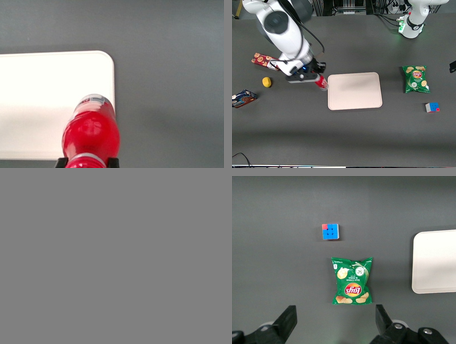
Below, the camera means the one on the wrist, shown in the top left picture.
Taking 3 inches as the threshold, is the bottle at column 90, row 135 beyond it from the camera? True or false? true
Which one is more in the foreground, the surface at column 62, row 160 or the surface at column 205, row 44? Going with the surface at column 62, row 160.
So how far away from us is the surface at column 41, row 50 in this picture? Approximately 20.2 inches.
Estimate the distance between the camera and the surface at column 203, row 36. Roughly 20.1 inches from the viewpoint.
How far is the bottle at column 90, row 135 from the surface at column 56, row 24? Around 15.8 inches, point to point.
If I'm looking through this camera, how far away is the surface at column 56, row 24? Depth: 20.0 inches.
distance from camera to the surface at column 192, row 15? Somewhere near 19.9 inches.
